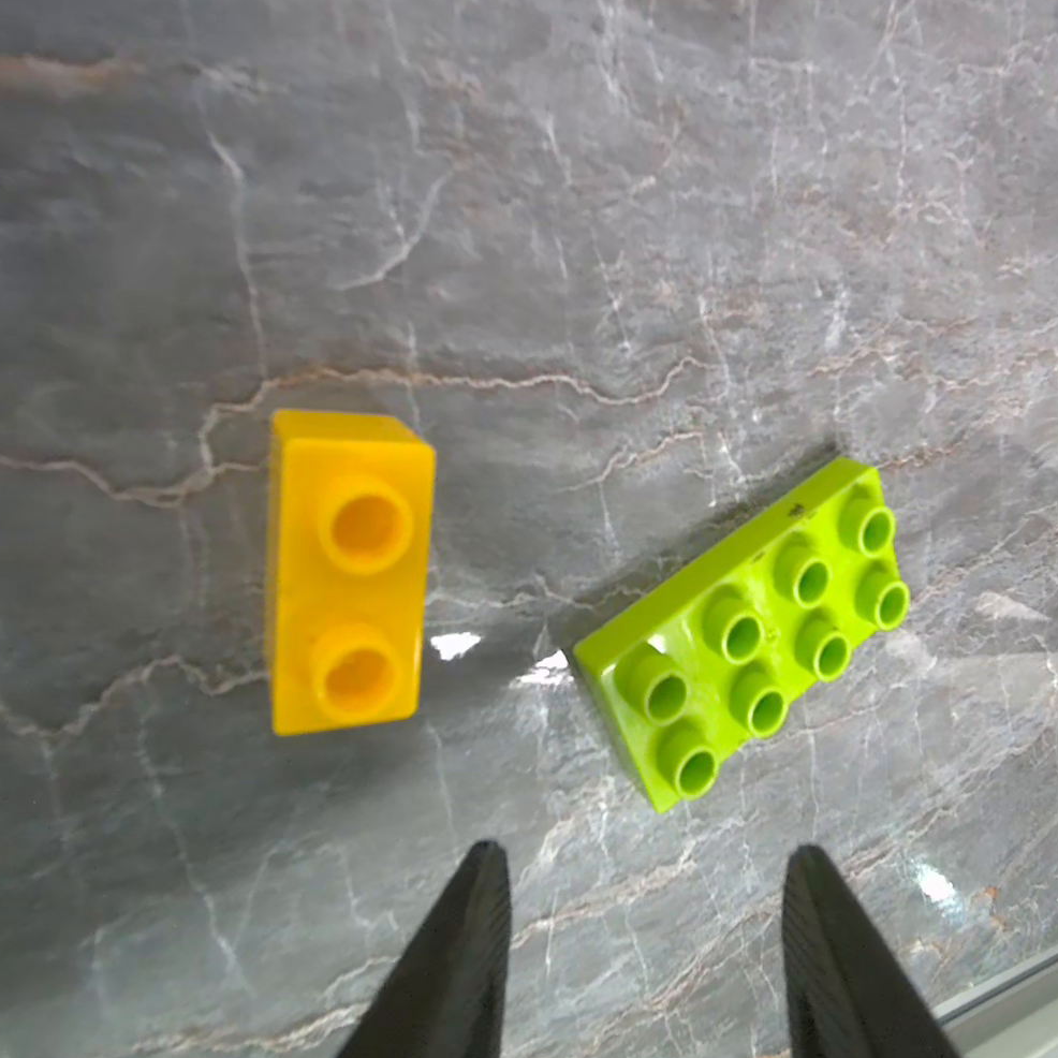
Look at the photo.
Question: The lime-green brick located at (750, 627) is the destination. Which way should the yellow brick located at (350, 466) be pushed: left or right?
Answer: right

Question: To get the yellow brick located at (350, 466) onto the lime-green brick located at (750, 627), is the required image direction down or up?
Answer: down

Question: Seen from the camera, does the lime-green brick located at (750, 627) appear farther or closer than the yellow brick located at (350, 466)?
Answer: farther

